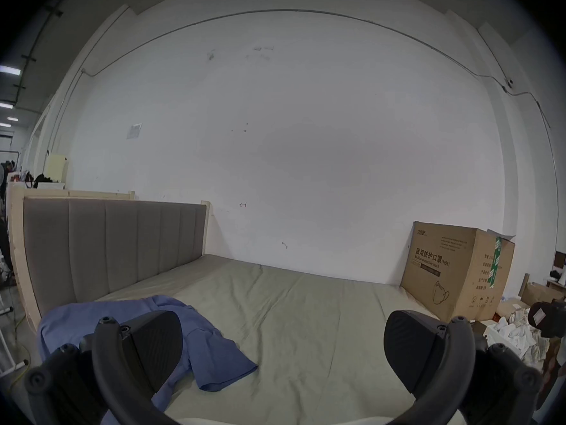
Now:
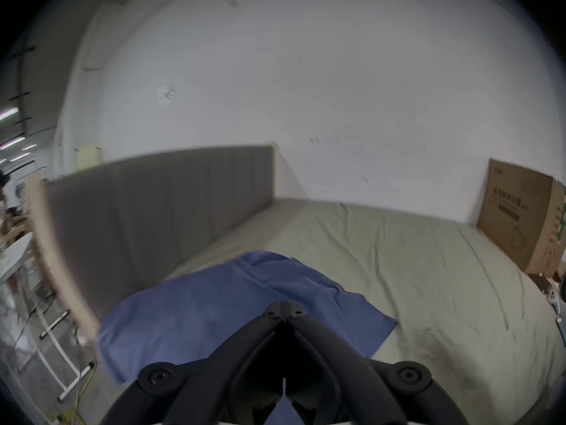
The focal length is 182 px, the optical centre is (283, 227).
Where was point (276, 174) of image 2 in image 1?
[208, 232]
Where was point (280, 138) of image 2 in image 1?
[215, 199]
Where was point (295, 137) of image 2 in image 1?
[228, 201]
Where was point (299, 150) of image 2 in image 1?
[230, 213]
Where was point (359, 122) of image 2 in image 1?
[285, 194]
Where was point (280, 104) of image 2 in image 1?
[221, 170]
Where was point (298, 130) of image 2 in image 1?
[231, 195]
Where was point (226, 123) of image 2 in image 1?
[175, 177]
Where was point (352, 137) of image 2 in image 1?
[276, 206]
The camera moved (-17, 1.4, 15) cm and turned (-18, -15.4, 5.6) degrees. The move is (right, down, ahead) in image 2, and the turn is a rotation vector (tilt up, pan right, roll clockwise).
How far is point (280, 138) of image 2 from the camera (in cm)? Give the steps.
Match in image 1: (215, 199)
Lens distortion: too large to triangulate
Depth by eye ≈ 110.1 cm
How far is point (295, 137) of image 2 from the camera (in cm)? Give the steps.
Match in image 1: (228, 201)
Lens distortion: too large to triangulate
Depth by eye ≈ 107.0 cm
